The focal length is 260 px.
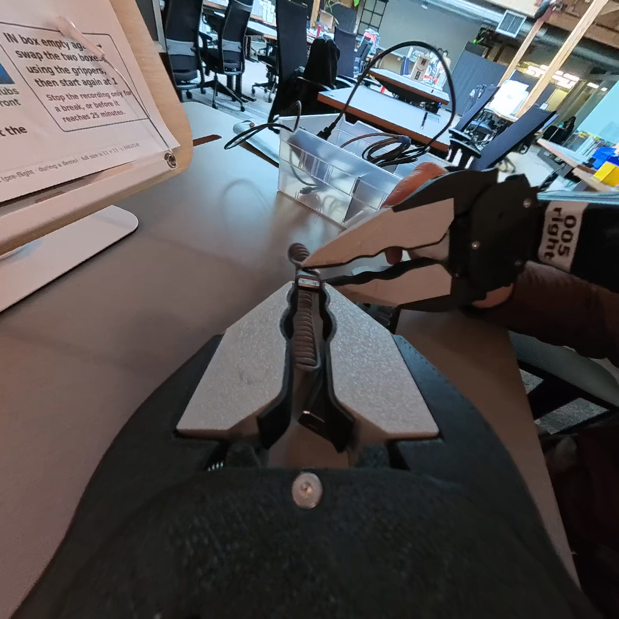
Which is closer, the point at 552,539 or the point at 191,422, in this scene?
the point at 191,422

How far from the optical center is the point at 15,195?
147 mm

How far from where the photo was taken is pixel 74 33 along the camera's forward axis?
0.568 ft

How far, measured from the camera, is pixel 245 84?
13.518 feet

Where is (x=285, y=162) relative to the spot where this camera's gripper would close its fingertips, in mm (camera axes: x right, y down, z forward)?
(-37, -215, 253)

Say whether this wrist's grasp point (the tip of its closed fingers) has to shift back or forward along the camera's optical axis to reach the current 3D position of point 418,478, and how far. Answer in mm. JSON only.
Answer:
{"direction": "back", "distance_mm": 100}

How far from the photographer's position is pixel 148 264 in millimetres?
264

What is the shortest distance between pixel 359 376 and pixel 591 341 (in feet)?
1.38

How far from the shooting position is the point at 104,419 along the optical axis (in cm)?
16.9

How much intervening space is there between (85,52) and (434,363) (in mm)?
391

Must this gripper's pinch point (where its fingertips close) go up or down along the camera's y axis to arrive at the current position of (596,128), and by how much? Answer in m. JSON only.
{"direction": "up", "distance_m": 2.922}

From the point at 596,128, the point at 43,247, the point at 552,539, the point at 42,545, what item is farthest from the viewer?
the point at 596,128

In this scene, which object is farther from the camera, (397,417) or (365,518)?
(397,417)

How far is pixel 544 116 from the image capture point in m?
1.50

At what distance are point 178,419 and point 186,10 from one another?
2979mm

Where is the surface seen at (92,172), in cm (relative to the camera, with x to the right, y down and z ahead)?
(-15.3, -9.6, 18.3)

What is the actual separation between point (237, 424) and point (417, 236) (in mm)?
151

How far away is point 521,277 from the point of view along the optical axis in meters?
0.31

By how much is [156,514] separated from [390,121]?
5.778 ft

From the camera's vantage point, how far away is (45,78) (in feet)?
0.54

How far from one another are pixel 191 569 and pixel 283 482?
0.060 feet

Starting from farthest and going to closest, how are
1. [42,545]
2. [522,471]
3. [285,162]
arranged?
[285,162] → [522,471] → [42,545]

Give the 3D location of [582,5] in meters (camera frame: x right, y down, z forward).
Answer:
(4.923, -5.469, 4.680)

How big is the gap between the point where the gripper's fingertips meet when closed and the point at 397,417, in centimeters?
9.8

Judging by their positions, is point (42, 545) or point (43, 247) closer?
point (42, 545)

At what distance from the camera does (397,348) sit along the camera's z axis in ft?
0.29

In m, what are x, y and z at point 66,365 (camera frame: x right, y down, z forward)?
(-0.172, 0.039, 0.184)
